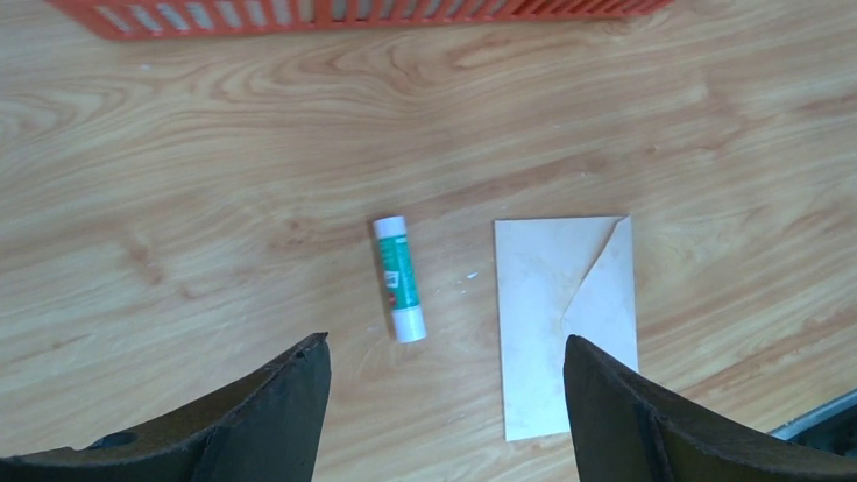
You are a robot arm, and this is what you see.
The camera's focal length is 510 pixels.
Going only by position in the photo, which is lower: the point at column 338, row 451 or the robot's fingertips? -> The point at column 338, row 451
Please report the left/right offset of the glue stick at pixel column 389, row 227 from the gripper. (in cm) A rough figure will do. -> Left by 4 cm
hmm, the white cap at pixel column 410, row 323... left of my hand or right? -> Left
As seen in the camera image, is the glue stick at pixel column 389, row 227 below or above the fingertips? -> Above
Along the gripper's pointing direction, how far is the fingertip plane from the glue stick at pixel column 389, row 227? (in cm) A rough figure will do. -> 15 cm
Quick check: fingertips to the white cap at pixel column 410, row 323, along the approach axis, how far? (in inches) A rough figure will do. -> 4 in
